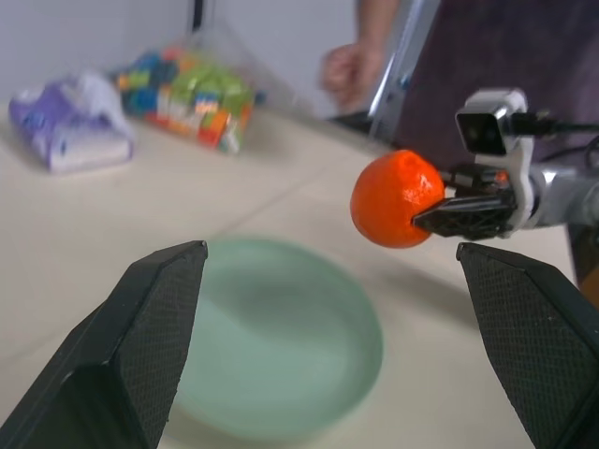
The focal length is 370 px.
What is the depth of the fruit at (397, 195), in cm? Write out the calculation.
Physical size ≈ 7.9 cm
Endpoints: (379, 244), (414, 153)
Size in the image = √((414 - 379)² + (244 - 153)²) = 97 px
Distance = focal length × physical size / size in the image = 370 × 7.9 / 97 = 30.1 cm
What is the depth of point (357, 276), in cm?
40.3
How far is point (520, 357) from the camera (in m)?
0.074
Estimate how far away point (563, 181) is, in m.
0.312
